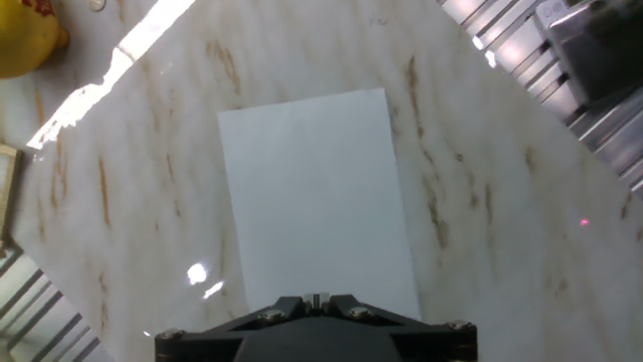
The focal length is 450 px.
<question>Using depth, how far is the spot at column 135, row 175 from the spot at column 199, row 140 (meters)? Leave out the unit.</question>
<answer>0.086</answer>
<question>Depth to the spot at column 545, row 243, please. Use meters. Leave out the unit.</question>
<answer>0.488</answer>
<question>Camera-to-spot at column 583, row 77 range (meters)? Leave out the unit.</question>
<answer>0.470</answer>
